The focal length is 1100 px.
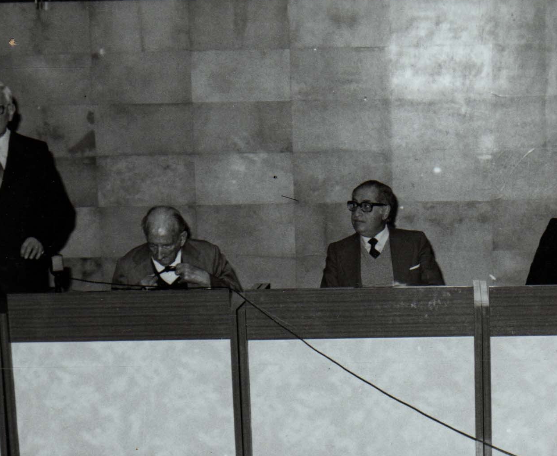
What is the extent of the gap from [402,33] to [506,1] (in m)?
0.64

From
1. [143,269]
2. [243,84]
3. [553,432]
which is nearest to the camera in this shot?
[553,432]

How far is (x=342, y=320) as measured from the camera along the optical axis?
4.58m

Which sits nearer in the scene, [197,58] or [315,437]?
[315,437]

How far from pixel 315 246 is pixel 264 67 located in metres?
1.12

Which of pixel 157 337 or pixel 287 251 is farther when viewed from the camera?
pixel 287 251

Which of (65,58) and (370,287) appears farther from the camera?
(65,58)

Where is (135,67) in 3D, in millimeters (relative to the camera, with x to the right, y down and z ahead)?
(-851, -958, 6819)

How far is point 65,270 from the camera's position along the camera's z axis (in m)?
5.97

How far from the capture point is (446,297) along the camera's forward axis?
451 cm

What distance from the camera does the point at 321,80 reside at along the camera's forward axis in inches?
263

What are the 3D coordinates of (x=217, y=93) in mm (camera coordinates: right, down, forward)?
(-362, -804, 6767)

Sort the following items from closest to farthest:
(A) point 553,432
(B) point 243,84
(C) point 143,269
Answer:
1. (A) point 553,432
2. (C) point 143,269
3. (B) point 243,84

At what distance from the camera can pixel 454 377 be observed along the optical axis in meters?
4.50

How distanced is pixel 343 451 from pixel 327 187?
8.17 ft

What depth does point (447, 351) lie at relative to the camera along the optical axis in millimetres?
4509

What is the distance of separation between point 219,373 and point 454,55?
2891 millimetres

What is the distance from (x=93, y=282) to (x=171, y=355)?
77cm

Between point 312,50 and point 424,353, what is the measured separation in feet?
8.83

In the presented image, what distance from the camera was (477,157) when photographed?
6629 millimetres

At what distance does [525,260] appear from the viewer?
6.63 meters

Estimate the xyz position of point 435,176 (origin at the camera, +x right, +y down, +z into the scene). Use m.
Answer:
(0.95, -0.31, 6.66)

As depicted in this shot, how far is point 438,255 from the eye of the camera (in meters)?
6.67
